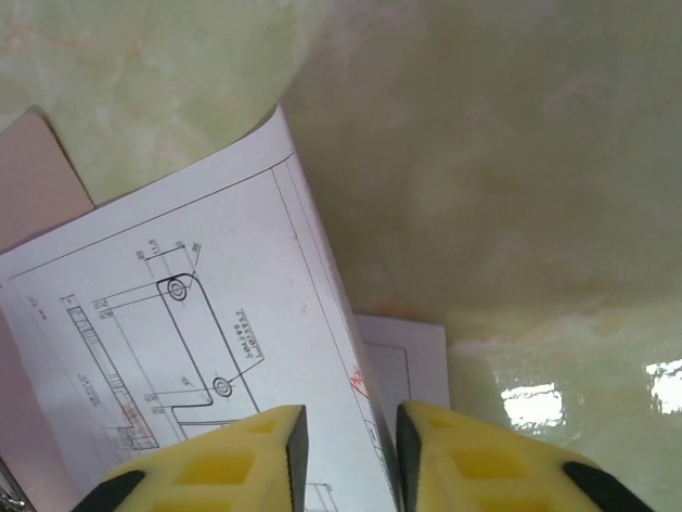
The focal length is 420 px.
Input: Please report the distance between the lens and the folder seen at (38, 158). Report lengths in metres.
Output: I'd say 0.16 metres.
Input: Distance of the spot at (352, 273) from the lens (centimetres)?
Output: That's 12 centimetres.
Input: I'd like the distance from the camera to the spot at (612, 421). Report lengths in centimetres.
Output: Depth: 10 centimetres.
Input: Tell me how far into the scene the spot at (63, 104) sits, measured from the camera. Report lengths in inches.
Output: 6 inches.
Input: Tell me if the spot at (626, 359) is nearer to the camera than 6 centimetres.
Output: No.
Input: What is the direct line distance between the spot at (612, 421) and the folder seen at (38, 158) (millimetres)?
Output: It's about 202 millimetres.
